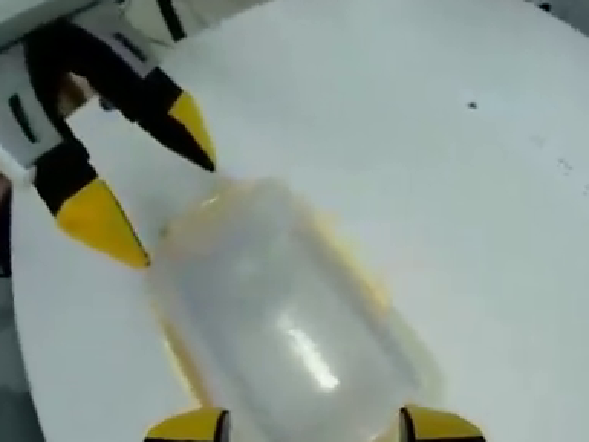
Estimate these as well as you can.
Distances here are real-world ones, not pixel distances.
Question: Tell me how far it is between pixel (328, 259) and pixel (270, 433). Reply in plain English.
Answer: Around 13.9 cm, point to point.

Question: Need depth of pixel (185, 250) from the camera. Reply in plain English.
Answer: Estimated at 27.8 cm.

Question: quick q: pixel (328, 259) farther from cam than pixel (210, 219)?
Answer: no

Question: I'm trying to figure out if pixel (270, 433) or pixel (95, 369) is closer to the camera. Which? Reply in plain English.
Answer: Pixel (270, 433) is in front.

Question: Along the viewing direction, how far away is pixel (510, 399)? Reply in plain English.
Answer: Maybe 16.6 cm.

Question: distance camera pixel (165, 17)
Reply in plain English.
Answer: 67.7 cm, roughly.

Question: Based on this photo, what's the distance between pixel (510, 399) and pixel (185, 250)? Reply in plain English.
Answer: The distance is about 29.2 cm.

